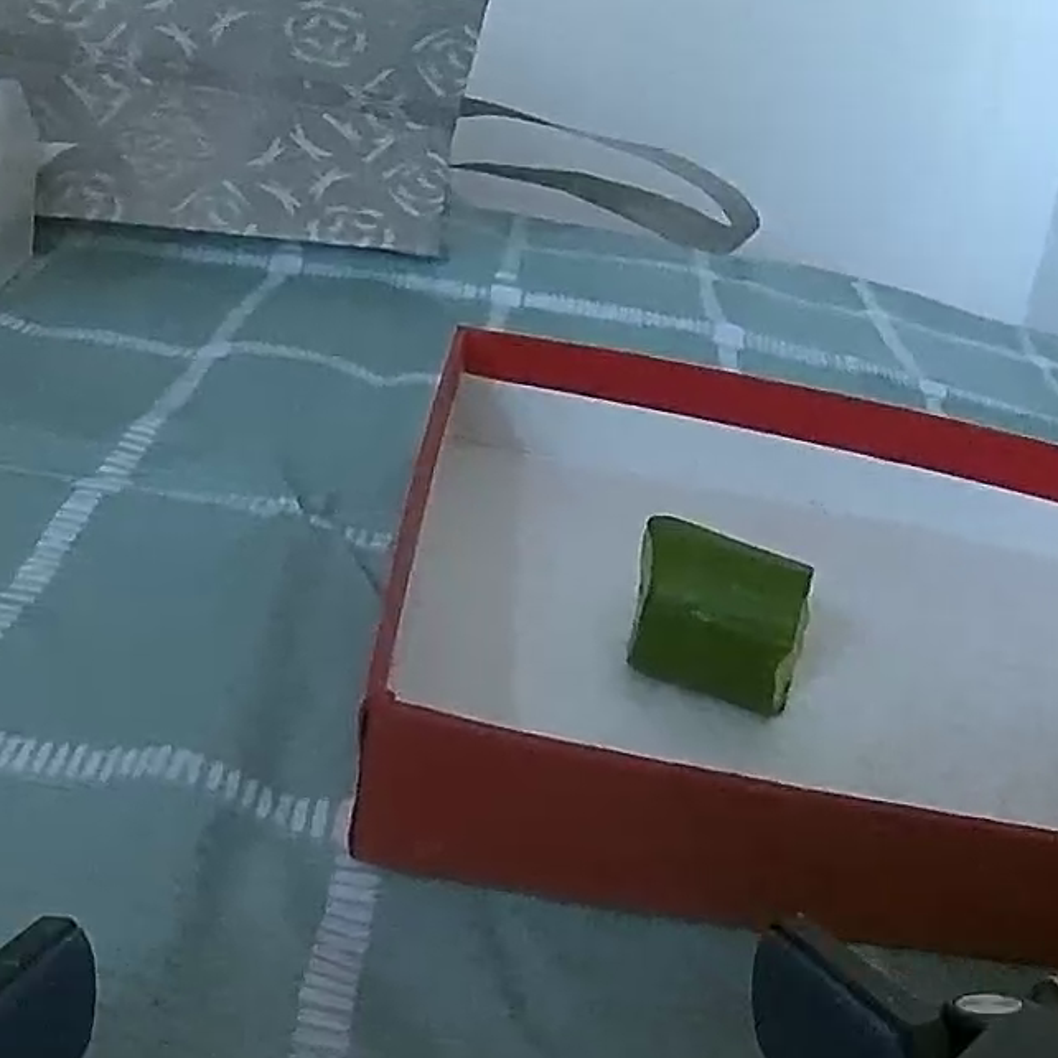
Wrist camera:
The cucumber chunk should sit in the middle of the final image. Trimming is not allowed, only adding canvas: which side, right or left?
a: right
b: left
a
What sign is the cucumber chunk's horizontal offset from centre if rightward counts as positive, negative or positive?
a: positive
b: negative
a
